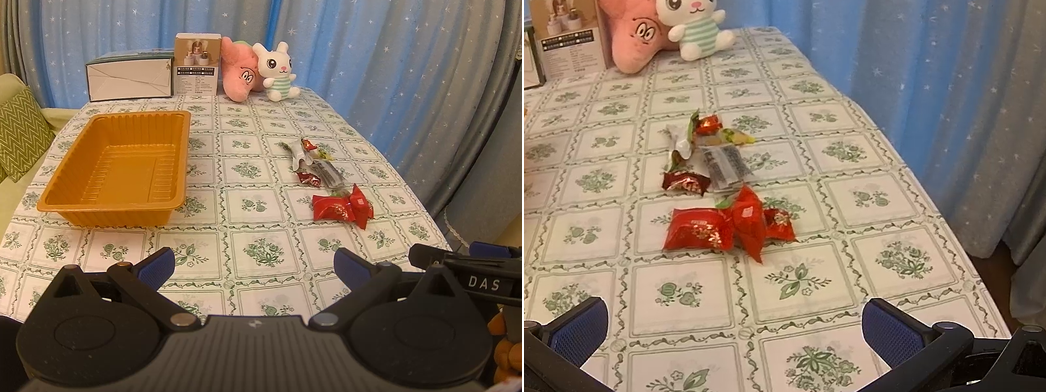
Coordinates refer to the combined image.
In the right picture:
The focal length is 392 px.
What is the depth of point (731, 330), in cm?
29.7
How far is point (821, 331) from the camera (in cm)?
29.1
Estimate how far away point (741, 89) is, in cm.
60.2
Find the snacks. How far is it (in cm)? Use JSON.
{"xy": [748, 218], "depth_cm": 34.0}
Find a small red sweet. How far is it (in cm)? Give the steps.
Location: (781, 224)
Edges: (777, 207), (780, 241)
Span in pixels = sqrt((780 - 777)**2 + (241 - 207)**2) = 34 px
Actual span ~ 3.1 cm
Depth = focal length * actual span / span in pixels = 392 * 3.1 / 34 = 35.7 cm
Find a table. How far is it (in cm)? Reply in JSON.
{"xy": [867, 264], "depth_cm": 33.6}
